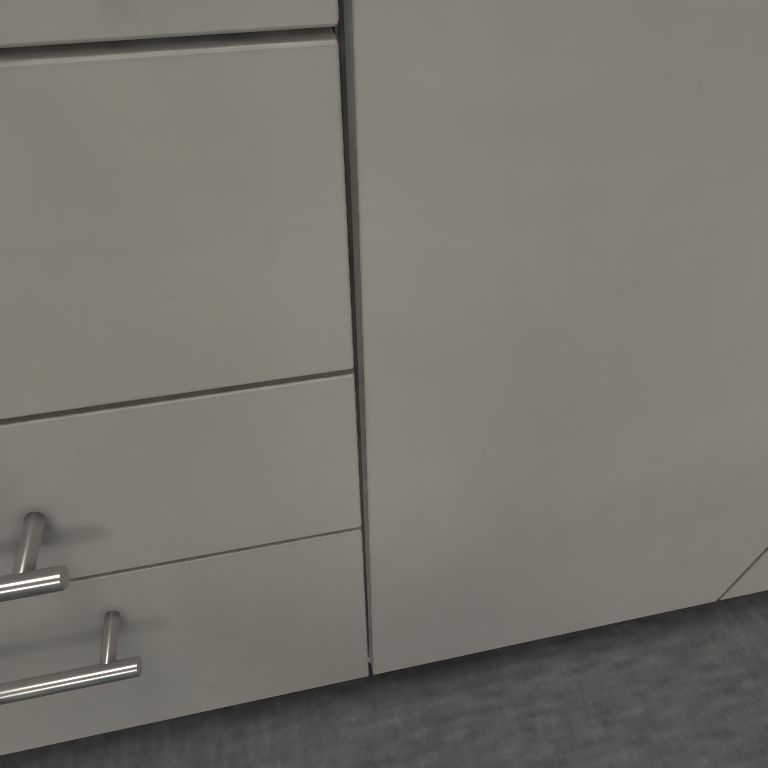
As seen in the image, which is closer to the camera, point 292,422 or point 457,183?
point 457,183

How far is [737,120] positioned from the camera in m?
0.229

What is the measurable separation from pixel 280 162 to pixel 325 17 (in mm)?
46

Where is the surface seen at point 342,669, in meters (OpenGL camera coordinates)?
(-0.039, -0.267, -0.569)

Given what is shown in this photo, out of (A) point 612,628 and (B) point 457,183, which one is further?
(A) point 612,628

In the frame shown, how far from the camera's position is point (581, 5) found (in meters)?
0.188

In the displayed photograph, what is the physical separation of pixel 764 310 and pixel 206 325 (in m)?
0.276

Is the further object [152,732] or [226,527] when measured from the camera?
[152,732]

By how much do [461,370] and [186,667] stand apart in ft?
1.193

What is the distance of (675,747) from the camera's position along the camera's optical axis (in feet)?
2.266

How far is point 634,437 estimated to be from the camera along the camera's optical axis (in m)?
0.377

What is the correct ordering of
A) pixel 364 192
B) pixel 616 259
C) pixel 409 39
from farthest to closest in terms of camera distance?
pixel 616 259
pixel 364 192
pixel 409 39

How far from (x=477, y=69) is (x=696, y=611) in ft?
2.676

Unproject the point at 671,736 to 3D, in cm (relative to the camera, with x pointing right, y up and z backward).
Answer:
(33.0, -40.4, -69.8)

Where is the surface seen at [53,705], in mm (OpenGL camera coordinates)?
(-268, -261, -494)

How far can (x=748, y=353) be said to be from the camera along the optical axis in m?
0.337

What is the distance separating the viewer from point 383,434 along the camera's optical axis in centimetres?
32.4

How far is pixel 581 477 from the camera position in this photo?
0.400 meters

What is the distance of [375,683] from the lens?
28.99 inches

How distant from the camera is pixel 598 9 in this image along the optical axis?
0.190 metres

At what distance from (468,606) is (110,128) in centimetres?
45.6

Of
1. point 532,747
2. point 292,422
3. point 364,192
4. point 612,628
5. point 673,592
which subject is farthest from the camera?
point 612,628

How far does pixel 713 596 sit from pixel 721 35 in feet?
1.955
